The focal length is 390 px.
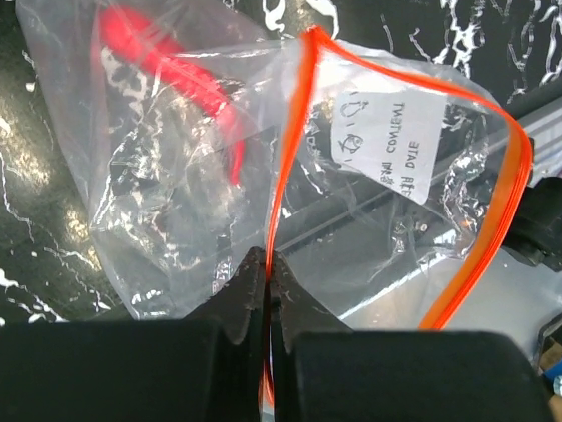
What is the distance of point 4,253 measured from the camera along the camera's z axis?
302 mm

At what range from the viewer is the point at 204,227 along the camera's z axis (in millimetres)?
354

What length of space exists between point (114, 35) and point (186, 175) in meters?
0.117

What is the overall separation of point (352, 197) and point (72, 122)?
0.896ft

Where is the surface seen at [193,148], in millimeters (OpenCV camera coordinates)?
(-73, -52, 321)

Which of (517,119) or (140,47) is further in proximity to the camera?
(517,119)

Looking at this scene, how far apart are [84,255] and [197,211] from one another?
0.102m

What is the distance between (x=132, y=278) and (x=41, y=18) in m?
0.216

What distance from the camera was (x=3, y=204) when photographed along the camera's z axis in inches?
11.29

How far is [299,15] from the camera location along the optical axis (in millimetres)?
317

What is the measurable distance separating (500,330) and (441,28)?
20.74 inches

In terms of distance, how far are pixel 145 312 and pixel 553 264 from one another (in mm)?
397

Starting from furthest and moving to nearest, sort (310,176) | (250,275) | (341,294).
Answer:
(341,294) > (310,176) > (250,275)

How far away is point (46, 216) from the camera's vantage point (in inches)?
11.94

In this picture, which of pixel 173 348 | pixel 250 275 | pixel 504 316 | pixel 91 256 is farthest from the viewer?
pixel 504 316

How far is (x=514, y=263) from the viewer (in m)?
0.598

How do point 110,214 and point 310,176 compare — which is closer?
point 110,214

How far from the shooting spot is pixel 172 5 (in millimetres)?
278

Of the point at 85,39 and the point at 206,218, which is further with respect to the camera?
the point at 206,218

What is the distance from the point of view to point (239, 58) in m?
0.309

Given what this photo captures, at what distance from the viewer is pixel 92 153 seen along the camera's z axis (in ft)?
0.975

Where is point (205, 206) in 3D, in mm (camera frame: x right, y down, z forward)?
(-68, -5, 346)

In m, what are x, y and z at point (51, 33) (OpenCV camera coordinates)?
(-0.155, -0.120, 0.256)
